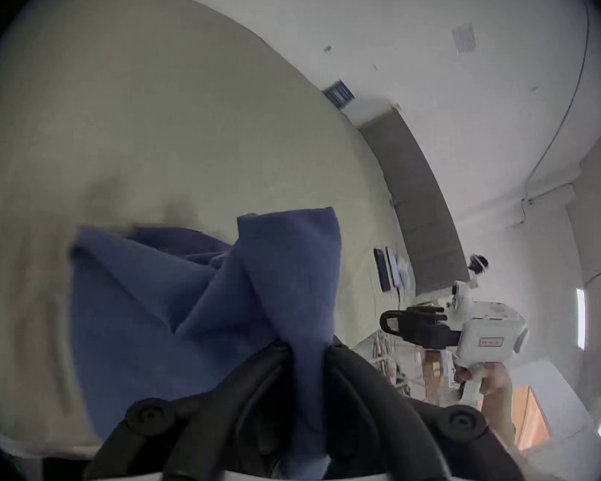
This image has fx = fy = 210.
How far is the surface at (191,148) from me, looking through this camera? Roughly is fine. 24 centimeters
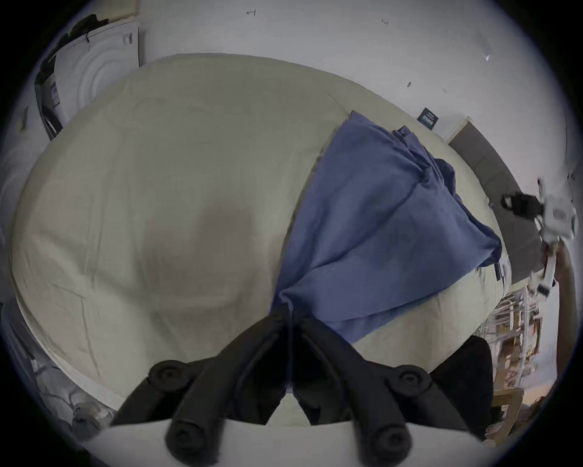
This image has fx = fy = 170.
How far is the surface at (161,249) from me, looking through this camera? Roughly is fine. 12 centimeters
